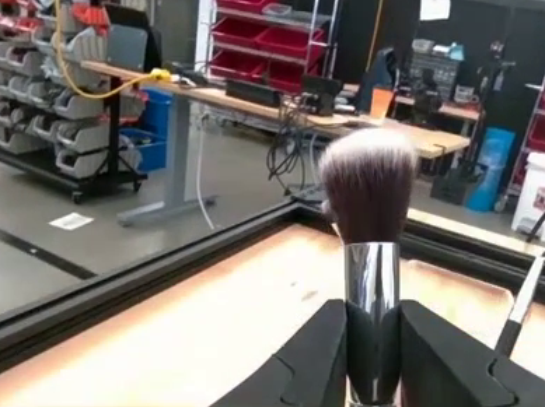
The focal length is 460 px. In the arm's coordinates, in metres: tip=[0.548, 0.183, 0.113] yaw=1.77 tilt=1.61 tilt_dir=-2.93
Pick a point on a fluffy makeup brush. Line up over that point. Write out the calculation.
Fluffy makeup brush: at (367, 255)
Going straight down, the gripper lands at: (374, 323)
Offset right in the picture: about -0.006 m
Offset up in the picture: about -0.002 m
Picture right, in the arm's axes = (cos(yaw), sin(yaw)) = (cos(1.77), sin(1.77)) = (-0.198, 0.980)
Picture up, in the arm's axes = (-sin(yaw), cos(yaw)) = (-0.980, -0.198)
Move = offset right * picture right + offset up * picture up = -0.006 * (-0.198, 0.980) + (-0.002) * (-0.980, -0.198) = (0.003, -0.005) m
Goal = tip + move = (0.548, 0.183) + (0.003, -0.005) = (0.551, 0.178) m
Distance to move = sqrt(0.003^2 + (-0.005)^2) = 0.006 m
Lined up before the move (within 0.02 m)? 0.006 < 0.02, so yes
